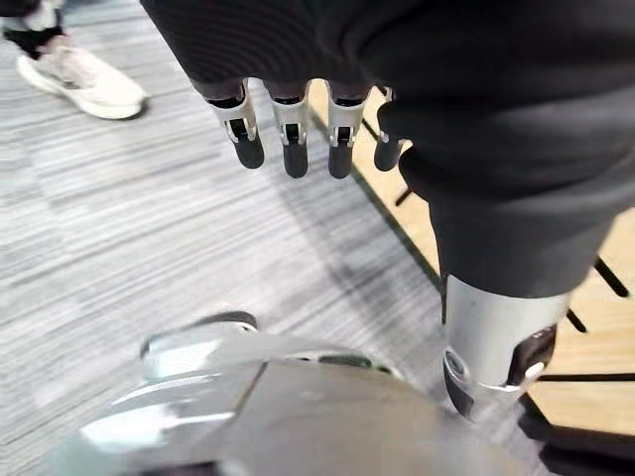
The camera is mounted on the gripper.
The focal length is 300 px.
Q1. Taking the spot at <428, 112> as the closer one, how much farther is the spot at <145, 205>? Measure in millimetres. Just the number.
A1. 565

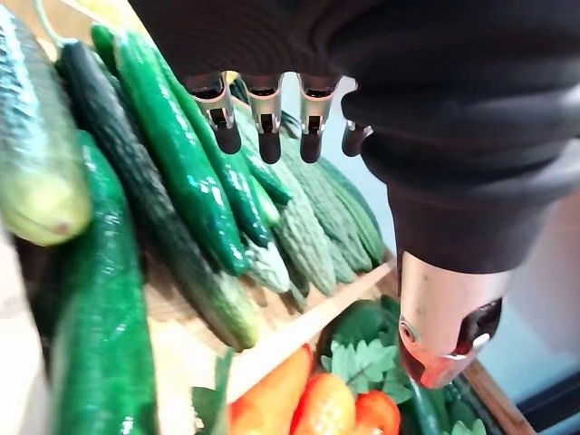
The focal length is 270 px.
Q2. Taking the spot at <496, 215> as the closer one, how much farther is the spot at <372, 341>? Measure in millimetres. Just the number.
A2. 278

